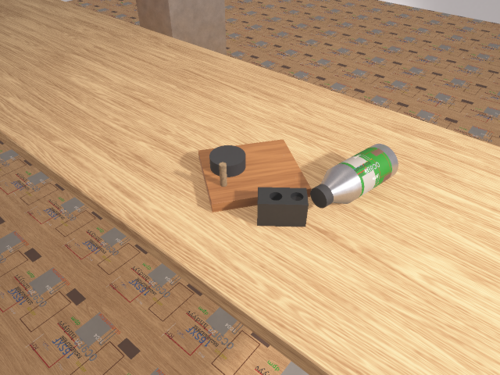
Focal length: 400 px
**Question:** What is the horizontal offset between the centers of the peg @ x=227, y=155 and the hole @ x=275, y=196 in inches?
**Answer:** 4.6

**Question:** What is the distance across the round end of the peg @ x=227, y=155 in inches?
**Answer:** 2.1

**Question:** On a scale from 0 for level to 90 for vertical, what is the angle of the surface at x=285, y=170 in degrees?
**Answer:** 0

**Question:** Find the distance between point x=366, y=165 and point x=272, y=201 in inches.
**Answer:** 5.7

